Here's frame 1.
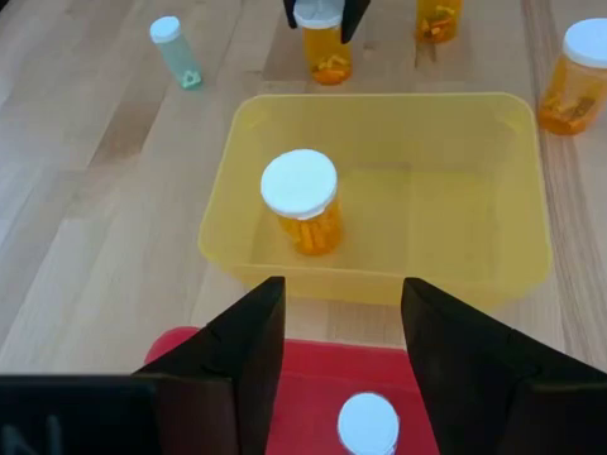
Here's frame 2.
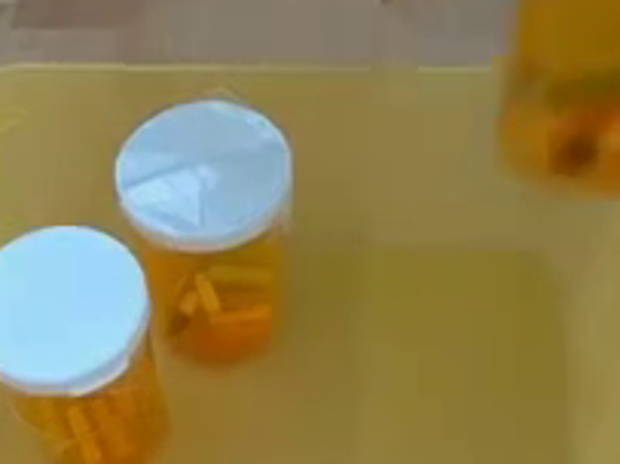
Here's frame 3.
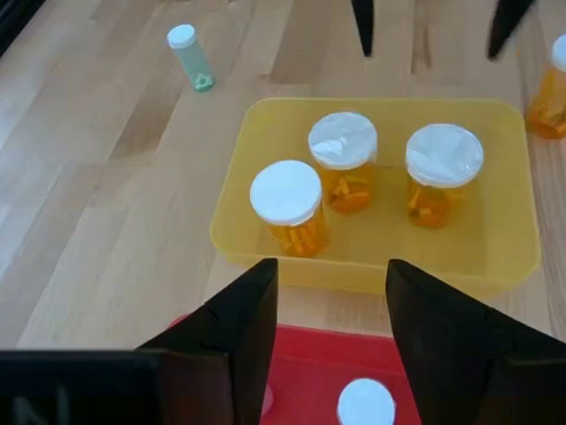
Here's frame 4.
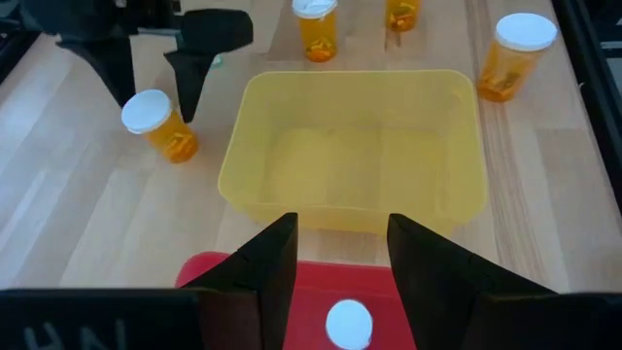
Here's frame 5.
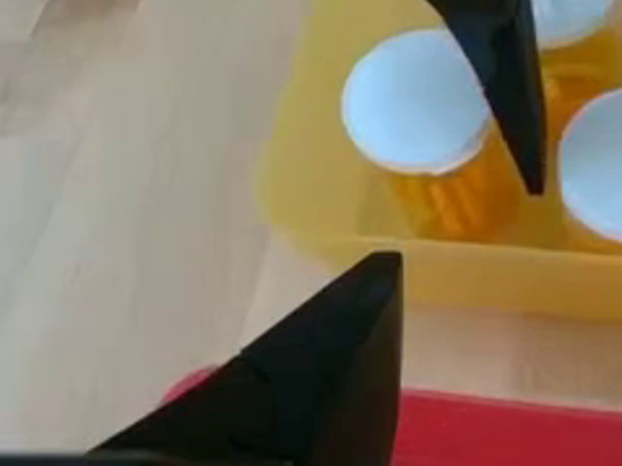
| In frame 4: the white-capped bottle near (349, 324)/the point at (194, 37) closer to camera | white-capped bottle near (349, 324) |
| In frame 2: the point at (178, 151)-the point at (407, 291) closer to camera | point at (178, 151) |
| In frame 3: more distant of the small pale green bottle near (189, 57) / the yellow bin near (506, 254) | small pale green bottle |
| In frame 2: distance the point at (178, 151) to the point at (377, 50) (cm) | 14.2 |
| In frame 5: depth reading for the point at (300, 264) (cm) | 30.6 |
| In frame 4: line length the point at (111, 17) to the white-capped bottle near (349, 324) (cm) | 24.9 |
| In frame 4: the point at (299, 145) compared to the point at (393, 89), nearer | point at (393, 89) |
